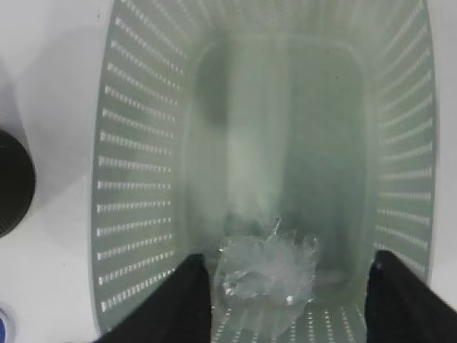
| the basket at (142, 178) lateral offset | 8 cm to the left |
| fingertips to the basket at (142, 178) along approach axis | 14 cm |
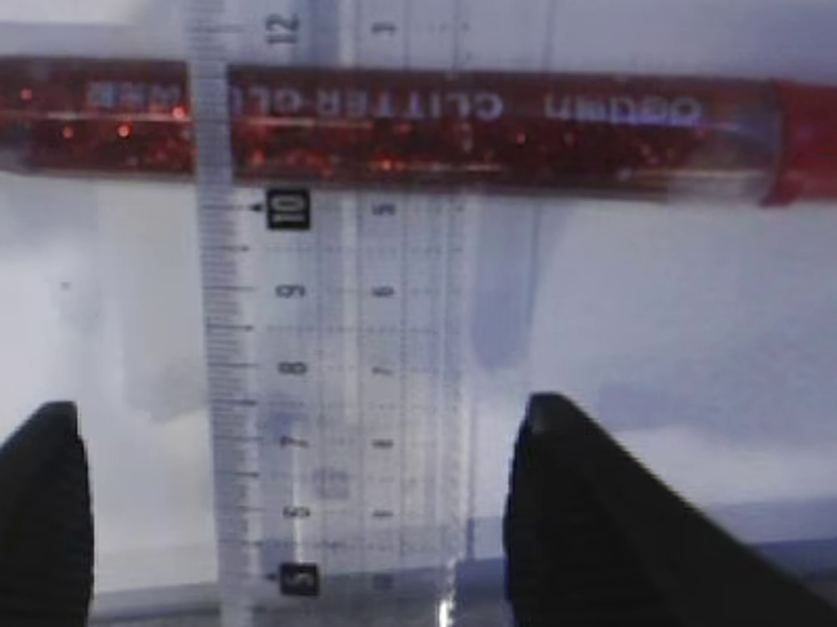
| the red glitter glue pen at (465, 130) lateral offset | 2 cm to the right |
